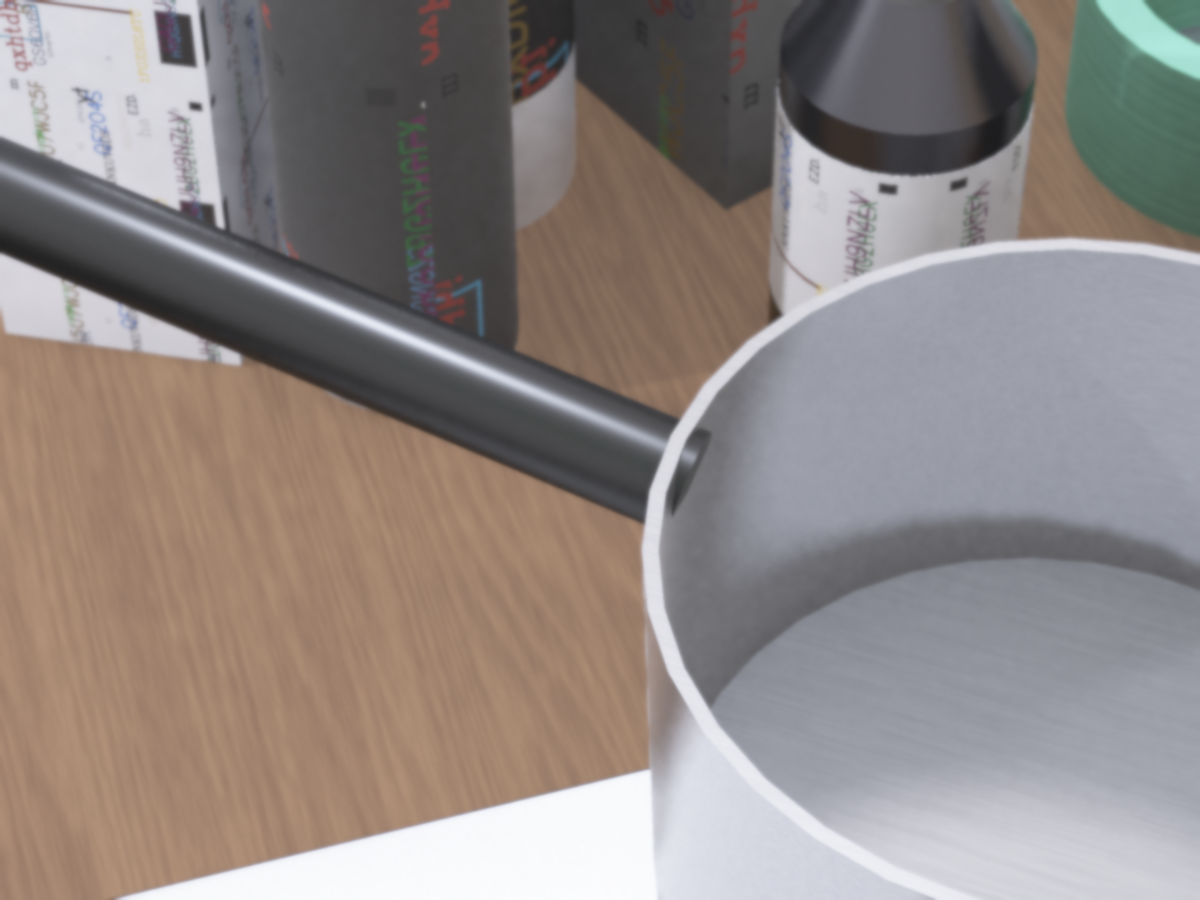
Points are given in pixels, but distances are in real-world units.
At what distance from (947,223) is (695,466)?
120mm

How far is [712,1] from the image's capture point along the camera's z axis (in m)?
0.772

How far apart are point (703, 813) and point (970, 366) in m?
0.133

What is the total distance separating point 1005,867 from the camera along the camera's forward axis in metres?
0.673

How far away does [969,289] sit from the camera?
2.200 feet

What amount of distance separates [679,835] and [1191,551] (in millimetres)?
156

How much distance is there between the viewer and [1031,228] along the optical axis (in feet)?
2.654

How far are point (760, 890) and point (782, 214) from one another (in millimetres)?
203

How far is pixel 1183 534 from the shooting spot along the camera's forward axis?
71.5 cm

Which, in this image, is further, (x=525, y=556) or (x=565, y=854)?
(x=525, y=556)

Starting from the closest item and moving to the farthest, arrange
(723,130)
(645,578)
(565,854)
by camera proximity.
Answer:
(645,578) < (565,854) < (723,130)

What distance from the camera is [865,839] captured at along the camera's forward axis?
67.8 centimetres

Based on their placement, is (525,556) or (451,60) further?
(525,556)

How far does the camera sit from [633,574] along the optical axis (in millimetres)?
733

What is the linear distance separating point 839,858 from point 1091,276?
159 millimetres

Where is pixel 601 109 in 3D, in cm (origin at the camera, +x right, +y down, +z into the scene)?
(0.0, -8.6, 84.0)

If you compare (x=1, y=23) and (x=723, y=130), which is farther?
(x=723, y=130)

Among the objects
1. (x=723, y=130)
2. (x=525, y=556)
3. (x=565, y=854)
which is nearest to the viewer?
(x=565, y=854)

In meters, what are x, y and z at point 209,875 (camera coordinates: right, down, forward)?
(-0.080, 0.087, 0.679)

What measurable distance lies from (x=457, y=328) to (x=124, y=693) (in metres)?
0.127

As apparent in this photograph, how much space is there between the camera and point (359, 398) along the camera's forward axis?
641 millimetres

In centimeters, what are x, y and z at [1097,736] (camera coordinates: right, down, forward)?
(10.4, 6.0, 69.6)

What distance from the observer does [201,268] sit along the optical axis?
0.640 meters
